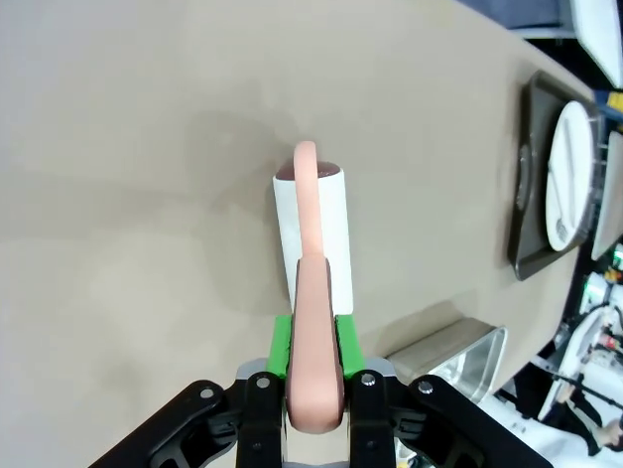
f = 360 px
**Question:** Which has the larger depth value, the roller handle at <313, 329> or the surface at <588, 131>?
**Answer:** the surface at <588, 131>

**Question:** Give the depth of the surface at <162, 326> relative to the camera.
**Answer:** 0.216m

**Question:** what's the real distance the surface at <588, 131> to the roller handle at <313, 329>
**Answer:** 0.687m

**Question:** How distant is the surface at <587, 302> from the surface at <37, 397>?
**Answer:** 1.993m

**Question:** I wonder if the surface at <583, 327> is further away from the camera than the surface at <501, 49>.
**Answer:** yes

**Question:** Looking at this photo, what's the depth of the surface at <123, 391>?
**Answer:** 0.208m

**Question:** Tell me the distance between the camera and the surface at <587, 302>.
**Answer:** 1.395m

